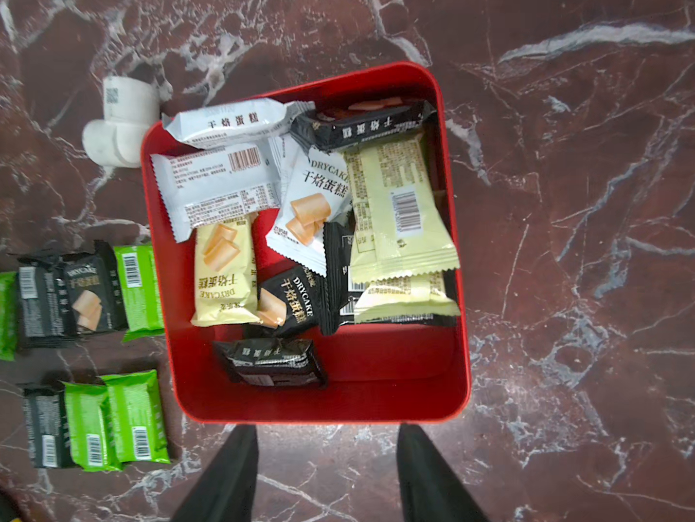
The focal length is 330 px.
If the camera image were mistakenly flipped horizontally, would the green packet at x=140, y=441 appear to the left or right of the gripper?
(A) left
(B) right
B
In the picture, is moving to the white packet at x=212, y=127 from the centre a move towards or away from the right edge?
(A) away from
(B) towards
A
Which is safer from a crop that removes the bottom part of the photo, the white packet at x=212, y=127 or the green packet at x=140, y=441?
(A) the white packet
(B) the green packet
A
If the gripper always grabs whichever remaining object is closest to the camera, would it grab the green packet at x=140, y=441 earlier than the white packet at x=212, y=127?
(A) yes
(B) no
B
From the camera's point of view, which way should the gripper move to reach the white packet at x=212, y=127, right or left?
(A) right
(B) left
B
